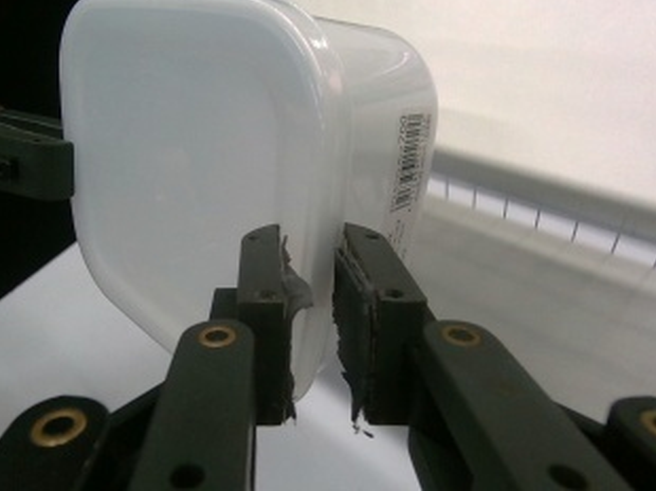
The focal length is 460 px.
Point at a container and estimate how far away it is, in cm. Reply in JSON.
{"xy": [250, 108], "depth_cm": 12.1}
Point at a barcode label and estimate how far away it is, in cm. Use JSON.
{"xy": [415, 142], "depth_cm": 16.7}
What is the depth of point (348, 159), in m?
0.106
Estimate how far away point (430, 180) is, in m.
0.436
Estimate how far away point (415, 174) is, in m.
0.172
